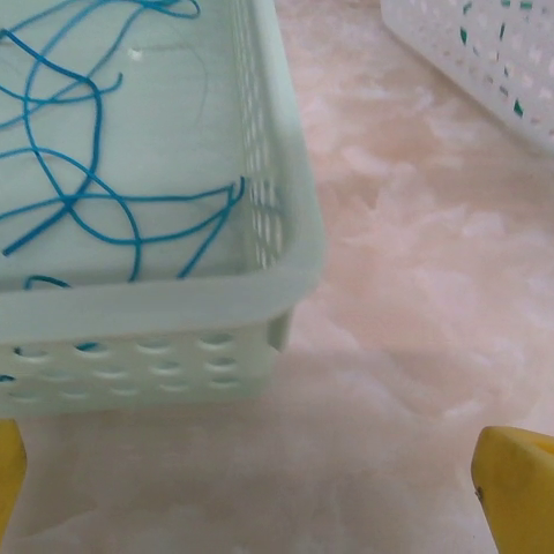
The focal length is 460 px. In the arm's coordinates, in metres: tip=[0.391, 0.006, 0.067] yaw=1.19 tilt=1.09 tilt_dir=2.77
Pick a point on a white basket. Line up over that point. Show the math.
White basket: pixel (540, 60)
Going straight down, the gripper lands at: (248, 498)
Error right in the image ~ 0.115 m
Error up in the image ~ 0.148 m
Image right, in the arm's axes = (cos(yaw), sin(yaw)) = (cos(1.19), sin(1.19)) = (0.372, 0.928)
Image up, in the arm's axes = (-sin(yaw), cos(yaw)) = (-0.928, 0.372)
Move = error right * image right + error up * image up = 0.115 * (0.372, 0.928) + 0.148 * (-0.928, 0.372) = (-0.095, 0.162) m
Goal = tip + move = (0.391, 0.006) + (-0.095, 0.162) = (0.296, 0.168) m
Distance to move = sqrt((-0.095)**2 + 0.162**2) = 0.188 m
Lined up to begin with (within 0.02 m)? 0.188 >= 0.02, so no
